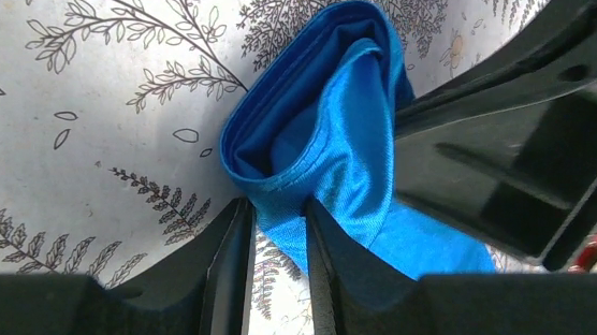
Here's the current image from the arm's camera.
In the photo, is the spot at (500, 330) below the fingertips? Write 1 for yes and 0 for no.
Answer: 1
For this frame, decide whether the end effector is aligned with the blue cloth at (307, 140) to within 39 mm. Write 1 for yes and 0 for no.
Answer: 1
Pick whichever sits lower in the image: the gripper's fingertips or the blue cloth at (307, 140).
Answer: the gripper's fingertips
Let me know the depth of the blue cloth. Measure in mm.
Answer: 138 mm
